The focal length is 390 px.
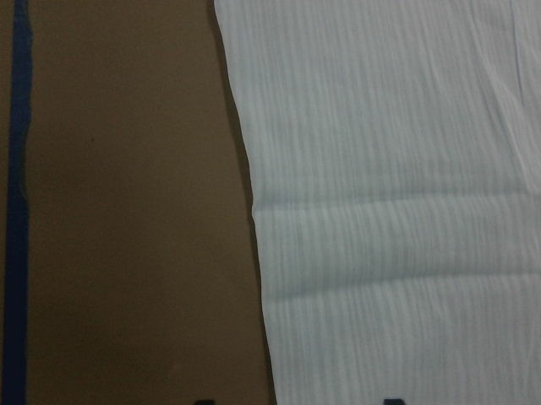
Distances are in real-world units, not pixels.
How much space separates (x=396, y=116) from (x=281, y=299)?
0.377 ft

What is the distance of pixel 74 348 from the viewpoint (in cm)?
17.3

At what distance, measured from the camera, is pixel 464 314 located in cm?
19.3

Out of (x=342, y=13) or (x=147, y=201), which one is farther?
(x=342, y=13)

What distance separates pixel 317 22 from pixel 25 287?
19.9 cm

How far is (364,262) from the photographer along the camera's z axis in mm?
192

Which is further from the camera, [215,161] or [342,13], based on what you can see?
[342,13]

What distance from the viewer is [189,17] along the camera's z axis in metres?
0.212

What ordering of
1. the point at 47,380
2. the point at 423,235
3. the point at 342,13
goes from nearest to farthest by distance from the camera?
the point at 47,380 < the point at 423,235 < the point at 342,13

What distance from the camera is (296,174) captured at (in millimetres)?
199

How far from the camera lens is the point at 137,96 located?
7.86 inches

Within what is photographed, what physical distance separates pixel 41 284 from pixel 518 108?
0.864 ft

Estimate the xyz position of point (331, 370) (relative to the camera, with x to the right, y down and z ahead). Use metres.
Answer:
(0.028, 0.077, 0.181)

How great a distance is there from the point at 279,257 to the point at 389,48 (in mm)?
133

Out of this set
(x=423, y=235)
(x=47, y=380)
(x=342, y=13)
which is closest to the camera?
(x=47, y=380)

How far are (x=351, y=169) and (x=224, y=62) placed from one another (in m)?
0.088

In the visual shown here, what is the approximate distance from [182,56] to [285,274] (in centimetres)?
12.5

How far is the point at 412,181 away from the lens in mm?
205

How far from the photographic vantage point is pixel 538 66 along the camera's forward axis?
0.229m

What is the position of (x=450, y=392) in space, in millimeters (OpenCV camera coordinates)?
(85, 89, 185)

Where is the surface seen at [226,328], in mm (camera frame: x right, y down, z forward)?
(-21, 57, 181)

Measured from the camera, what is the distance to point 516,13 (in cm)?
23.3

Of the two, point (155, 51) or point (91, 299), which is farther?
point (155, 51)
